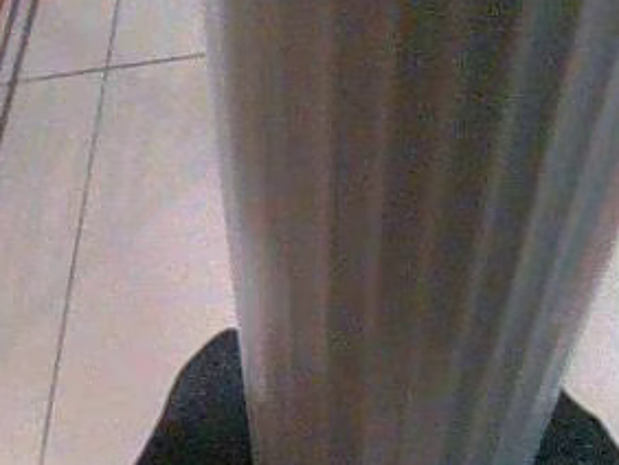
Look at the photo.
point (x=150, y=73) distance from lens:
102.1 centimeters
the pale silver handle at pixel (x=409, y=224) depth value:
6.1 centimeters
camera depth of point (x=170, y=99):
99.5 centimeters
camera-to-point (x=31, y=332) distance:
92.9 centimeters
